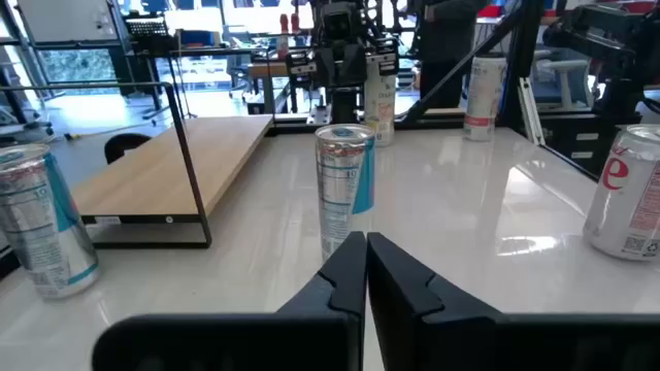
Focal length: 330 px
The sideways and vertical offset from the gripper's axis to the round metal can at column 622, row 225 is 28 cm right and 9 cm down.
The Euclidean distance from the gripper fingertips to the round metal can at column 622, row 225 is 36 cm.
